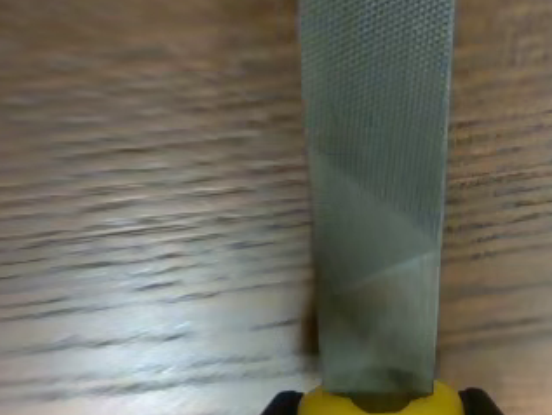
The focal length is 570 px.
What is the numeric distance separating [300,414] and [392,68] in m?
0.050

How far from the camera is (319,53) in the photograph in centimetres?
6.3

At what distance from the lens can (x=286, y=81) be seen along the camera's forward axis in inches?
2.90

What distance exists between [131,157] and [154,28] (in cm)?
1.8

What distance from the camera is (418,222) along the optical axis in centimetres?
7.3

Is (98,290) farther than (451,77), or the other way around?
(98,290)

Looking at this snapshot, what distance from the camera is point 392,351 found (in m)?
0.081

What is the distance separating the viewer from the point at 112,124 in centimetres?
8.0

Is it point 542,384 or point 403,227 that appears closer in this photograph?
point 403,227

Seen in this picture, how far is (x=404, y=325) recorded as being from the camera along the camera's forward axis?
0.079 m

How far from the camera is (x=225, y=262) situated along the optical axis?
8.9cm

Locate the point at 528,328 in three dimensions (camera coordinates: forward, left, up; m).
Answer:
(0.087, -0.042, -0.020)

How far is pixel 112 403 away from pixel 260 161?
58 millimetres

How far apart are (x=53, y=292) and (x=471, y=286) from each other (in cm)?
6.6

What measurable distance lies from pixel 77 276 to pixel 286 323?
0.033 meters

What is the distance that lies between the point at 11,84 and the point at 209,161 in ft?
0.085

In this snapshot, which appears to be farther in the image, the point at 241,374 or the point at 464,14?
the point at 241,374

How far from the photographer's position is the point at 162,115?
0.078 meters

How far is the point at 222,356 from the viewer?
99mm

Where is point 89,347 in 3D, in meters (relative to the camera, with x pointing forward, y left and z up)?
(0.102, 0.031, -0.024)

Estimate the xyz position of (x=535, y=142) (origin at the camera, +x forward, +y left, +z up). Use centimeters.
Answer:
(7.1, -3.5, 0.9)
